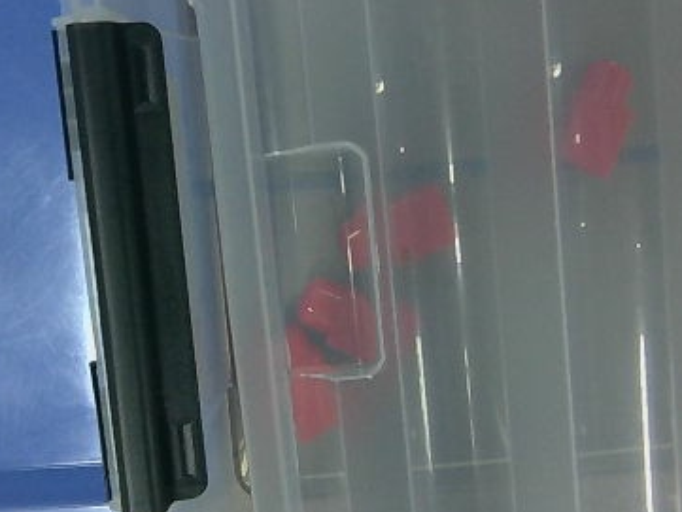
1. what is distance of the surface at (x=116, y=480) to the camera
30.4 centimeters
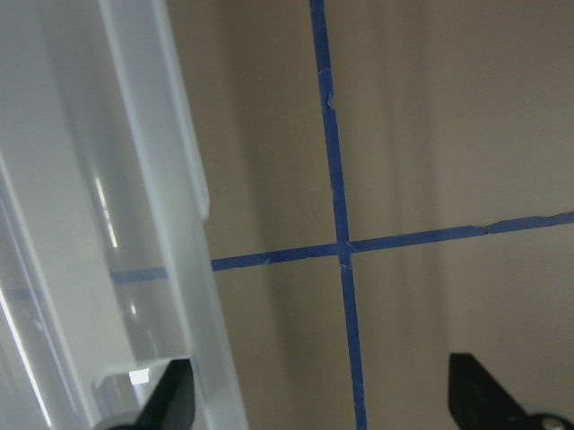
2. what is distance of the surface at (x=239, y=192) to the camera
31.9 centimeters
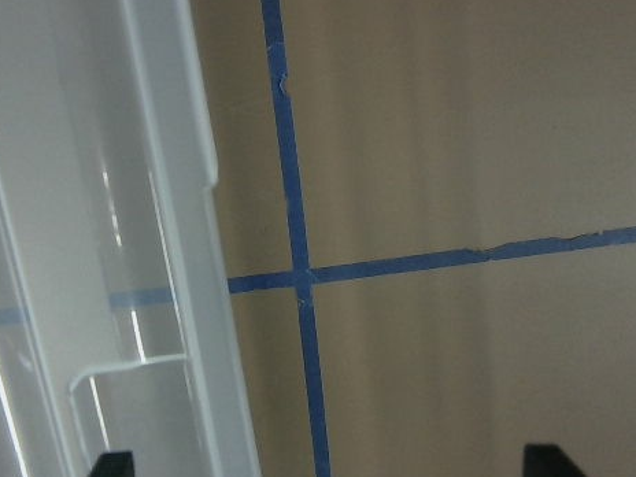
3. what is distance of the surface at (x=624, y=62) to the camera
37.7 centimeters
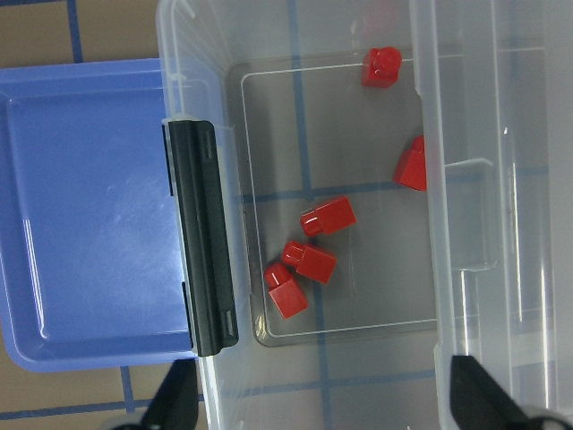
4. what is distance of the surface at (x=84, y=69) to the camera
42.7 centimeters
